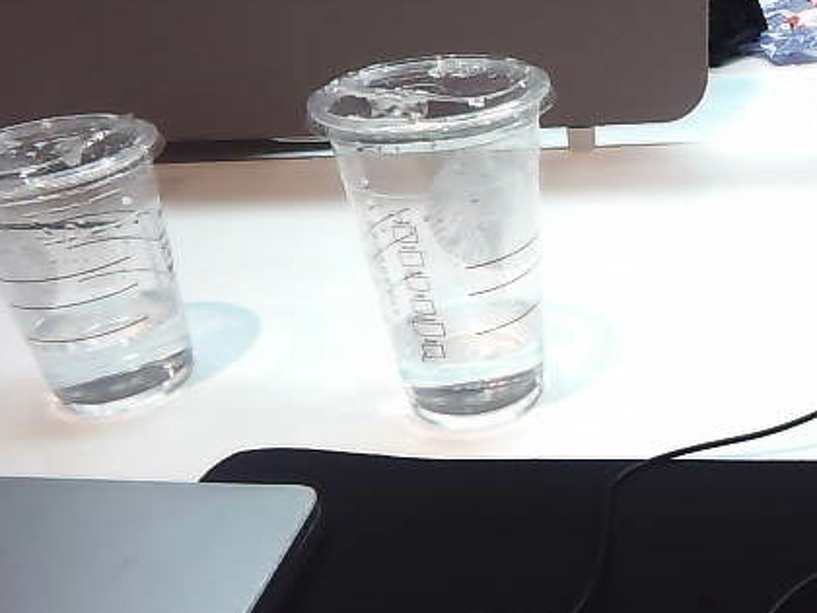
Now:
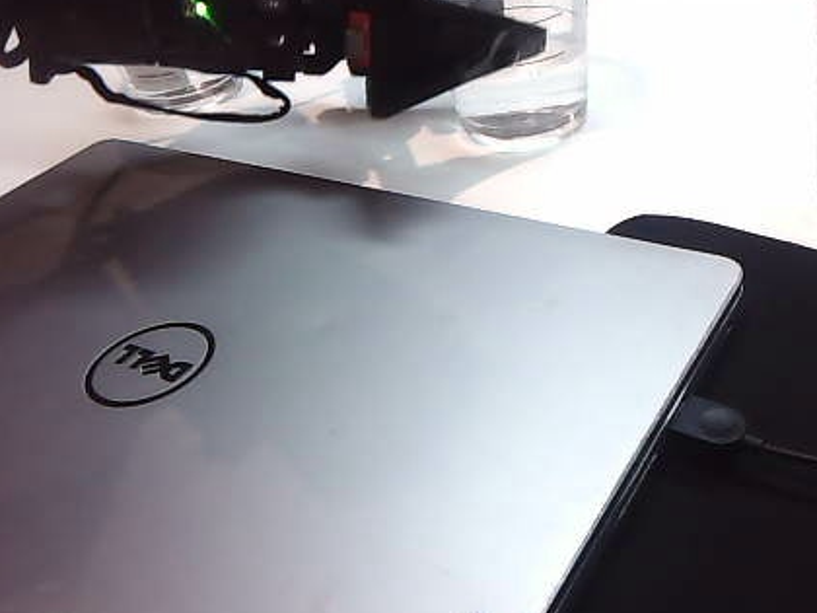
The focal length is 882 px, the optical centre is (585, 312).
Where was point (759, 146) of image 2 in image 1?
[361, 369]
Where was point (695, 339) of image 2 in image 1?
[266, 571]
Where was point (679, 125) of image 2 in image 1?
[289, 360]
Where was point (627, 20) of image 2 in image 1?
[246, 264]
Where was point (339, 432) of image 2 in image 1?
out of view
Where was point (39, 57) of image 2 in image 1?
out of view
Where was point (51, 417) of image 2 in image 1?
out of view
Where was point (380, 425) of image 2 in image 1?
out of view
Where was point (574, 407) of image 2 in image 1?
out of view
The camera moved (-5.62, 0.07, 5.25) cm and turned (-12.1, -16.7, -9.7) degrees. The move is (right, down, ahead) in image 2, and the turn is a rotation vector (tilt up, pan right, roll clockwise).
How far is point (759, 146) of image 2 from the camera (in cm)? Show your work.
In image 1: (361, 369)
Lens distortion: small
With the camera's turn undone = (361, 369) rotated by (12.1, 16.7, 9.7) degrees = (631, 166)
Parallax in x = 631 - 759 = -128 px
Pixels from centre = 631 - 585 = 46 px
Depth = (focal length * move right - pixels from centre * move ahead) / parallax = (882 * (-5.62) - 46 * 5.25) / (-128) = (-4956.84 - 241.5) / (-128) = -5198.34 / (-128) = 40.6 cm
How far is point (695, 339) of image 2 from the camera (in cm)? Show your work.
In image 1: (266, 571)
Lens distortion: small
With the camera's turn undone = (266, 571) rotated by (12.1, 16.7, 9.7) degrees = (521, 337)
Parallax in x = 521 - 695 = -174 px
Pixels from centre = 521 - 585 = -64 px
Depth = (focal length * move right - pixels from centre * move ahead) / parallax = (882 * (-5.62) - (-64) * 5.25) / (-174) = (-4956.84 - (-336)) / (-174) = -4620.84 / (-174) = 26.6 cm
